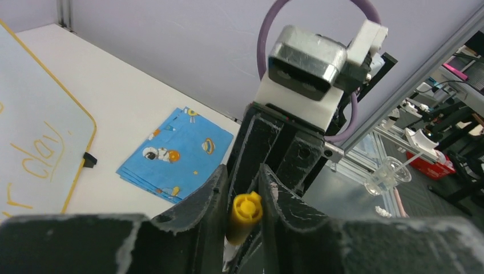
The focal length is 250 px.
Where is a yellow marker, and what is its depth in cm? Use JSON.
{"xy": [246, 216], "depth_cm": 10.7}
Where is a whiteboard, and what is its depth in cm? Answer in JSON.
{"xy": [47, 125], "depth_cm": 41.0}
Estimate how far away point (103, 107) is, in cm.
61.5
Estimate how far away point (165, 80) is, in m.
0.86
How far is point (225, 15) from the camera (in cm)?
68.9
